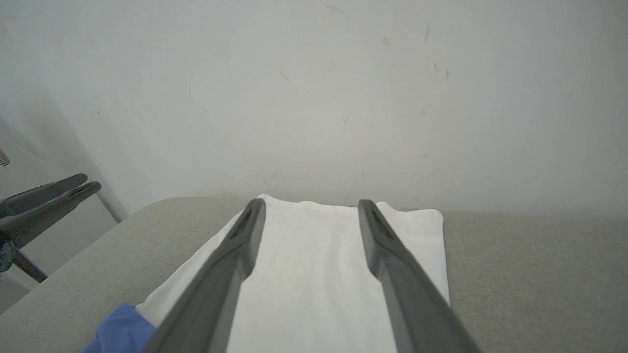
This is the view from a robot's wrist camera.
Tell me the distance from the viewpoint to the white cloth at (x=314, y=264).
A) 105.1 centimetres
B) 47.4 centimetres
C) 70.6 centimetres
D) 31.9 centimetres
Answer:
D)
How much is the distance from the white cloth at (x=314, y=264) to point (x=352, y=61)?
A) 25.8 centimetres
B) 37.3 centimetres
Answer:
B)
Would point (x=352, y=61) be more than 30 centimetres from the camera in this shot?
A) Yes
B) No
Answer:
A)
